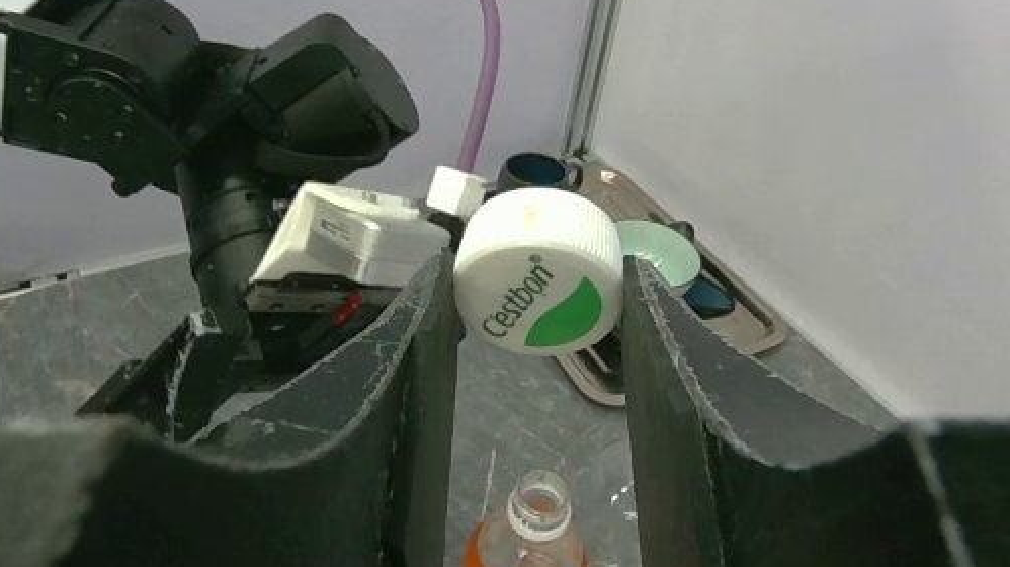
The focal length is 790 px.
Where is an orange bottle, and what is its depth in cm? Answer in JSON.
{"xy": [523, 565], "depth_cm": 37.5}
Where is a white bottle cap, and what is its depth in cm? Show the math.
Location: (541, 262)
Opposite edges: (456, 266), (622, 276)
Span in pixels = sqrt((622 - 456)**2 + (276 - 266)**2) = 166 px
Real span ~ 2.8 cm
Distance from the camera = focal length * real span / span in pixels = 790 * 2.8 / 166 = 13.3 cm
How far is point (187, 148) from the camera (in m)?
0.352
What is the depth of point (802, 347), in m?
0.825
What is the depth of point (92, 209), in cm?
79.5
